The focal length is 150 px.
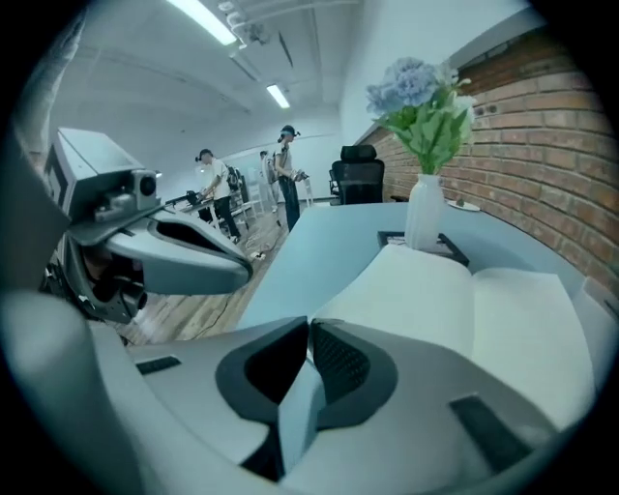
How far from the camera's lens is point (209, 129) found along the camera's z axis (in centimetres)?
314.7

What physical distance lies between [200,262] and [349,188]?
1423 mm

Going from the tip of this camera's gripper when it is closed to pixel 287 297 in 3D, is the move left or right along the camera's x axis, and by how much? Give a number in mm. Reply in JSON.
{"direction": "left", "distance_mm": 25}

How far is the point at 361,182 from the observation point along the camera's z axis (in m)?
1.28

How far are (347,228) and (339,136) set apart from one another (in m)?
4.17

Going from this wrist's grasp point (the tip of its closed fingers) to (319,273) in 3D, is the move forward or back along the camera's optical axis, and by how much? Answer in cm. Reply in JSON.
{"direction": "forward", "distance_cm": 11.6}

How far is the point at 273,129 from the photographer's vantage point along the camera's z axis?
3.33 m

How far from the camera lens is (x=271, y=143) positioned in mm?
3495

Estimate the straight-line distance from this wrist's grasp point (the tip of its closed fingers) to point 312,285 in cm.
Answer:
9.4

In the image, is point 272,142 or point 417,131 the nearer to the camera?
point 417,131

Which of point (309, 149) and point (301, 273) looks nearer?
point (301, 273)

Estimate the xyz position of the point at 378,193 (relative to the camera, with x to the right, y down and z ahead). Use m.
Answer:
(0.644, -0.506, 1.284)

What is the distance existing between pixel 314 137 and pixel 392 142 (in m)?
3.03

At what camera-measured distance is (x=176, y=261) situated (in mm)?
69

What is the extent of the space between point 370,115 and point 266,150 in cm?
335.5

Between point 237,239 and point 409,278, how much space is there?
276.8 centimetres

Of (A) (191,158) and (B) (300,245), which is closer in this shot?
(B) (300,245)

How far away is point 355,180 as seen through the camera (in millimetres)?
1281

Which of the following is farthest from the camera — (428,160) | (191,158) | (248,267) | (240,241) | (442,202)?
(191,158)

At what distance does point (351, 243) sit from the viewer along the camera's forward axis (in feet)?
0.97

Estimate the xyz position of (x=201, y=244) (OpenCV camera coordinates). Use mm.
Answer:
(-99, -2, 113)

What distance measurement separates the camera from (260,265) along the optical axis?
1.67m

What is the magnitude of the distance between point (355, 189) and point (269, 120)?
3.86m

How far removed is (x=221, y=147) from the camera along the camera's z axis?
3.48 m

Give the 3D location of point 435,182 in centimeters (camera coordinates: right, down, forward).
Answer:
(19.4, -10.1, 17.7)

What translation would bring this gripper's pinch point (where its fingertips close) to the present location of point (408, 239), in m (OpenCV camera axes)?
(0.182, -0.066, 0.128)

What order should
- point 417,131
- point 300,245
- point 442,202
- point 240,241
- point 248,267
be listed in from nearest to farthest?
point 248,267
point 417,131
point 442,202
point 300,245
point 240,241
